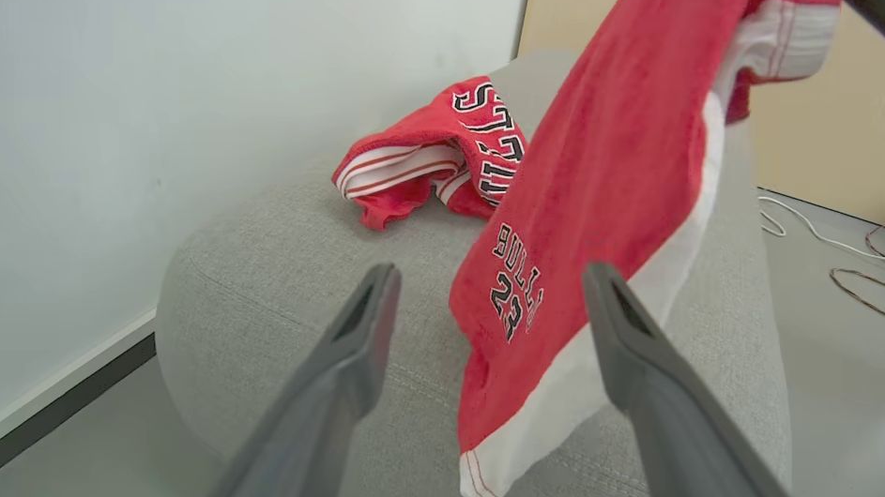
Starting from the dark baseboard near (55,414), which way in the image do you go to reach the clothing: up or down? up
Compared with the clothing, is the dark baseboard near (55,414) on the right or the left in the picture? left
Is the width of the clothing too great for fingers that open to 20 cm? no
